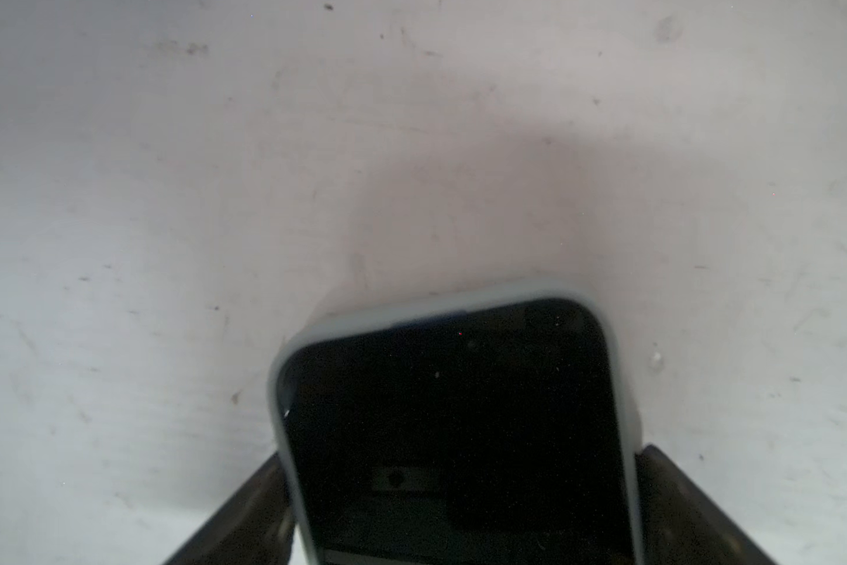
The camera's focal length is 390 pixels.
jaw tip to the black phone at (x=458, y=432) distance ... 2.0cm
